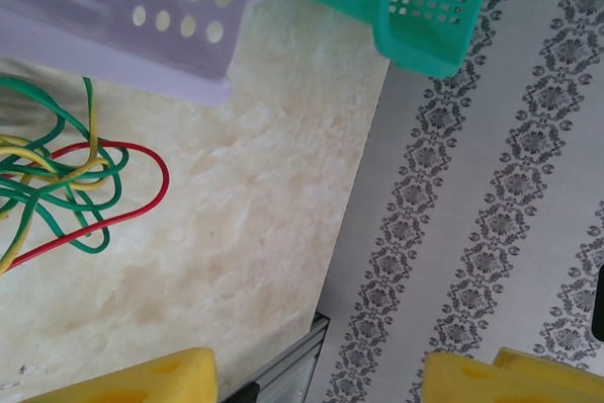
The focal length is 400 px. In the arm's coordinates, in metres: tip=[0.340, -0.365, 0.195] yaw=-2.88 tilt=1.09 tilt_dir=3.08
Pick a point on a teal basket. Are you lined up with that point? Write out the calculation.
Teal basket: pixel (420, 19)
Going straight down, the gripper lands at: (13, 206)
Gap right in the picture ≈ 0.414 m
Gap up in the picture ≈ -0.035 m (measured in the arm's xy plane; from this camera angle, the point appears above the landing spot)
Picture right, in the arm's axes = (cos(yaw), sin(yaw)) = (cos(-2.88), sin(-2.88)) = (-0.966, -0.259)
Picture up, in the arm's axes = (-sin(yaw), cos(yaw)) = (0.259, -0.966)
Move = gap right * picture right + gap up * picture up = 0.414 * (-0.966, -0.259) + (-0.035) * (0.259, -0.966) = (-0.409, -0.073) m
Target = tip + move = (0.340, -0.365) + (-0.409, -0.073) = (-0.069, -0.438) m
Distance to move = sqrt((-0.409)^2 + (-0.073)^2) = 0.415 m
Lined up (within 0.02 m)? 0.415 >= 0.02, so no
